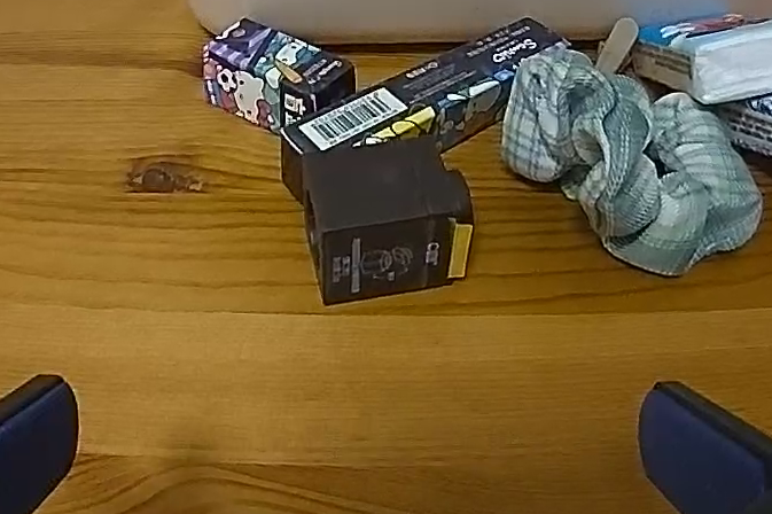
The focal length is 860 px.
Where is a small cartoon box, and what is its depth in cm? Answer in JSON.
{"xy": [270, 74], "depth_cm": 28.8}
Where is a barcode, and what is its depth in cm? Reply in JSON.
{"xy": [349, 121], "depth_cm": 26.9}
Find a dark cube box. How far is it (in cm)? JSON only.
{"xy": [384, 223], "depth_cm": 22.8}
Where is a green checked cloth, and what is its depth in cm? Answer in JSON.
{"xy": [636, 154], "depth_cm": 22.5}
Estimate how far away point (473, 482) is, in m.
0.204
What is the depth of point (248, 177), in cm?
28.4
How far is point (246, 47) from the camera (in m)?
0.298
